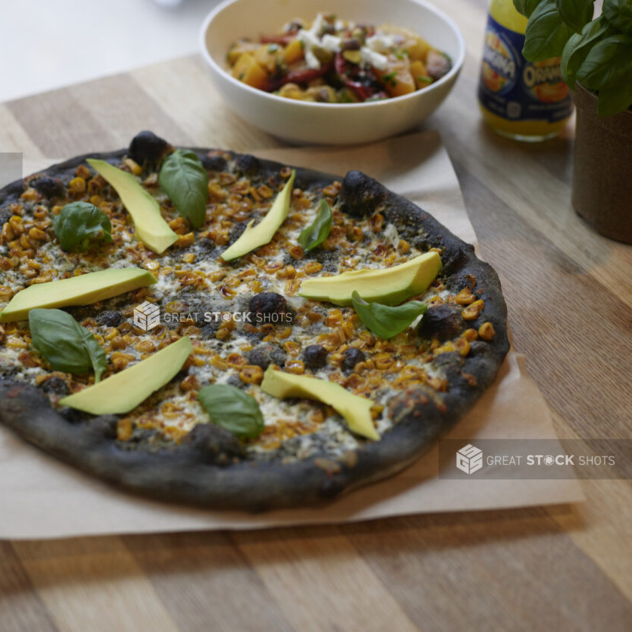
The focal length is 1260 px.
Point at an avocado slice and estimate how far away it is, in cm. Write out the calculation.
Position in the image: (75, 291)
Edges: (0, 312), (153, 275)
Size in the image = √((153 − 0)² + (312 − 275)²) = 157 px
True size ≈ 8.3 cm
Distance from the camera = focal length × true size / size in the image = 1260 × 8.3 / 157 = 66.6 cm
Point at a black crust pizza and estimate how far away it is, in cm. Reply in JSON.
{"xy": [221, 331], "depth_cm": 65.4}
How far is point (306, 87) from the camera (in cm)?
80.3
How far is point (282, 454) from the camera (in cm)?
59.1
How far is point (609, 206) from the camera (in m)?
0.734
